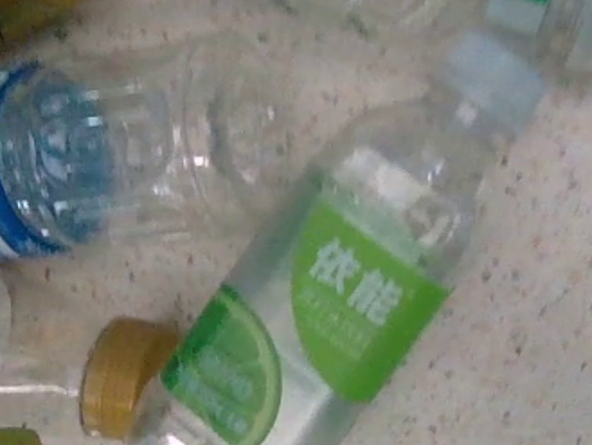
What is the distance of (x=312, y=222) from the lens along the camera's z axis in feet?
0.64

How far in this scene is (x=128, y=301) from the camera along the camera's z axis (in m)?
0.27

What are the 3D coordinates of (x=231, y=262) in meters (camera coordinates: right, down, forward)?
(-0.023, 0.014, 0.264)

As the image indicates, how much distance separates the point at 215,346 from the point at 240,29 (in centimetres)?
12.0

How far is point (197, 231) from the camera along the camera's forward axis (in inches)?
8.84

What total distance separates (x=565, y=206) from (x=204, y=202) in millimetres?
118

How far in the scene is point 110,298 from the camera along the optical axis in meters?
0.28

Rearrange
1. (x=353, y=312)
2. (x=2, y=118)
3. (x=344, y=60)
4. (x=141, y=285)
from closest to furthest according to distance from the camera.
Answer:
1. (x=353, y=312)
2. (x=2, y=118)
3. (x=344, y=60)
4. (x=141, y=285)

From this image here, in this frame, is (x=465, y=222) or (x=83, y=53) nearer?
(x=465, y=222)

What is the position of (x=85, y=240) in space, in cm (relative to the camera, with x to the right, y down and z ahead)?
(-6.7, 0.6, 23.7)

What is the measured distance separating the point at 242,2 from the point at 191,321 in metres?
0.12

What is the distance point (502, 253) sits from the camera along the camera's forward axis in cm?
23.4

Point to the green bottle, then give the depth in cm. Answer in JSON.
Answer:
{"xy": [328, 323], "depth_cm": 19.4}

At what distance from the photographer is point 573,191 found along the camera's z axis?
0.23 m

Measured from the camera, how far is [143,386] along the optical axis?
0.23m

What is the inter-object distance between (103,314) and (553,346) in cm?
16.5

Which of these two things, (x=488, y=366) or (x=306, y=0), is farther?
(x=488, y=366)

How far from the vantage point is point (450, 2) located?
0.721ft
